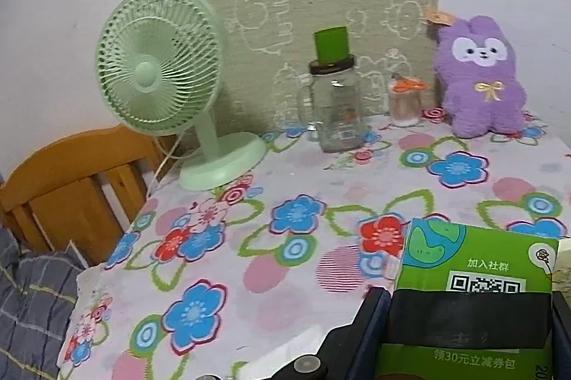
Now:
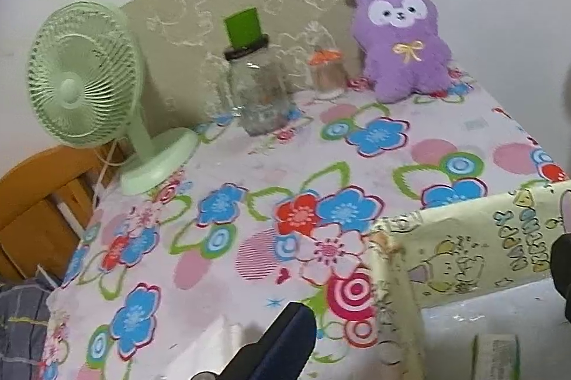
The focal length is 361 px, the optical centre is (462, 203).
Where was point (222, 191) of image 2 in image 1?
[298, 202]
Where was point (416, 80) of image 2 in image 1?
[493, 119]
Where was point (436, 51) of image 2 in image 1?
[514, 94]
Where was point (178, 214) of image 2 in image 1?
[248, 217]
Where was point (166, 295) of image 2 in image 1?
[234, 296]
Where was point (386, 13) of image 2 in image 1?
[470, 51]
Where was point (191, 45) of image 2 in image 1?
[269, 53]
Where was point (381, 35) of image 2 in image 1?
[464, 72]
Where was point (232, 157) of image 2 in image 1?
[306, 170]
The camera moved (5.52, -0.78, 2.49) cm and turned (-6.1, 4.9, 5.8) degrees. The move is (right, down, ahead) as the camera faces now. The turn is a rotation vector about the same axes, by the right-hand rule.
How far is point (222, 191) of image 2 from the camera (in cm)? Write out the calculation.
Match in image 1: (298, 202)
Lens distortion: too large to triangulate
Estimated depth ≈ 38.2 cm
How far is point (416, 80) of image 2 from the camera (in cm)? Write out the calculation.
Match in image 1: (493, 119)
Lens distortion: too large to triangulate
Estimated depth ≈ 51.4 cm
